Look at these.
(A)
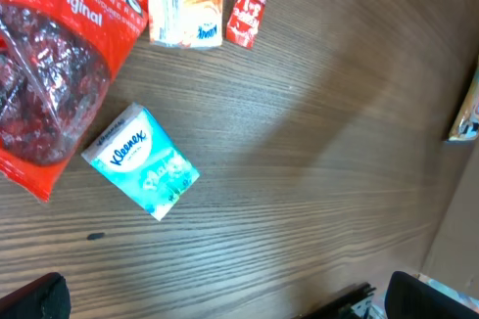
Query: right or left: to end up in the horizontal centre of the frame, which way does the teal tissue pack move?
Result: Right.
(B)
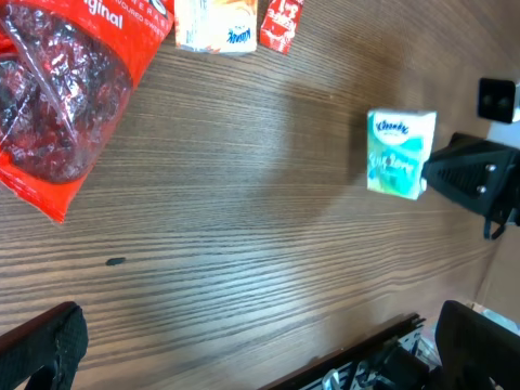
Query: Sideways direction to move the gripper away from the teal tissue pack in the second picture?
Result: Left.
